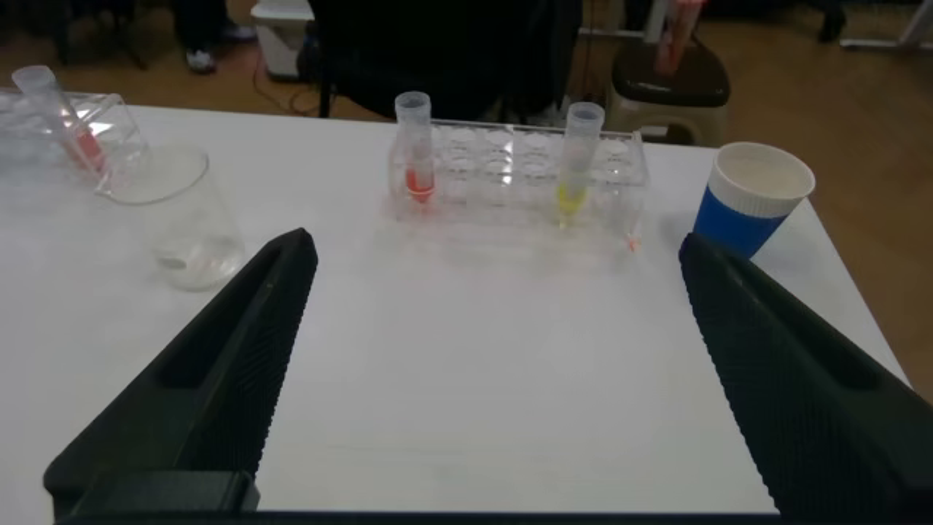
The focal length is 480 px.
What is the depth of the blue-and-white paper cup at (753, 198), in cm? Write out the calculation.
Real span: about 6.7 cm
Endpoints: (710, 176), (786, 215)
Span in pixels = sqrt((786 - 710)^2 + (215 - 176)^2) = 85 px
Depth = focal length * real span / span in pixels = 480 * 6.7 / 85 = 37.8 cm
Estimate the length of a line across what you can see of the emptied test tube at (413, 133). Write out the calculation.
Real span: about 10.3 cm
Endpoints: (412, 92), (417, 200)
Span in pixels = sqrt((417 - 412)^2 + (200 - 92)^2) = 108 px
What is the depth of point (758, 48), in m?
2.344
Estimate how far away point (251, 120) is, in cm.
61.7
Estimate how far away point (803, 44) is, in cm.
237.6
